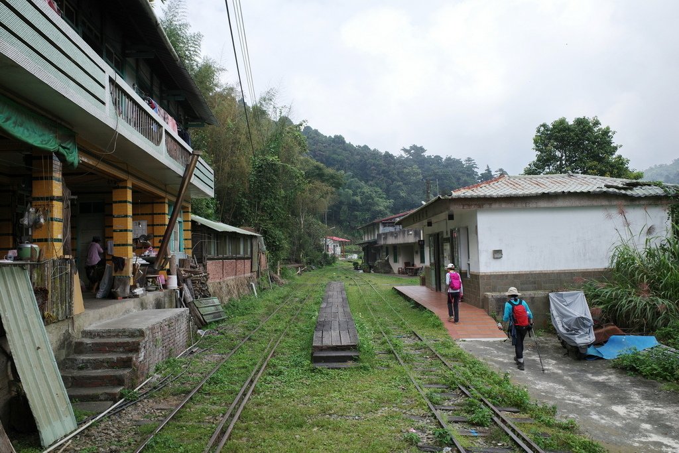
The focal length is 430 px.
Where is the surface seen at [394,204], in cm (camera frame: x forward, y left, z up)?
(7000, -900, 356)

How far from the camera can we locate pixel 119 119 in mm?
7504

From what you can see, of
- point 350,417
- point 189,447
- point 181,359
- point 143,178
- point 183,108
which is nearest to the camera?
point 189,447

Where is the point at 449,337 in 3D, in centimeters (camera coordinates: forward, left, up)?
(973, -249, -250)

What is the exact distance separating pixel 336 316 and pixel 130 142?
6.10m

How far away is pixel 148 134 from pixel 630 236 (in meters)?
12.6

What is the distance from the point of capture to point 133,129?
27.1 feet

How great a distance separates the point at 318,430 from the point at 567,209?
32.0 ft

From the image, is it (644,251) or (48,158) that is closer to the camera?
(48,158)

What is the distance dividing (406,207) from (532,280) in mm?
59234

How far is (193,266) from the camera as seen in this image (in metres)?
13.5

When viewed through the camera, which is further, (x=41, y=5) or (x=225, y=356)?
(x=225, y=356)

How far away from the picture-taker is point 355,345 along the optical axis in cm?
800

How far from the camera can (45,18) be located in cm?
541

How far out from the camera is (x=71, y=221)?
1191 cm

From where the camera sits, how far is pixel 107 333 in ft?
21.9

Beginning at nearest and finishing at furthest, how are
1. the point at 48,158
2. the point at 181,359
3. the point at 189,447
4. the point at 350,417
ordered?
the point at 189,447 < the point at 350,417 < the point at 48,158 < the point at 181,359

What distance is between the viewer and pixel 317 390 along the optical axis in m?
6.34

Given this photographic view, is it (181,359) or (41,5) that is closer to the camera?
(41,5)

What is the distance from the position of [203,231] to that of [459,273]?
33.4ft

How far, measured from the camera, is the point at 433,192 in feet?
252

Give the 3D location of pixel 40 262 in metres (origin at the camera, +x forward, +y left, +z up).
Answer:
(5.74, 3.99, -0.49)

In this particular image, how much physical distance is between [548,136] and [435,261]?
1288cm
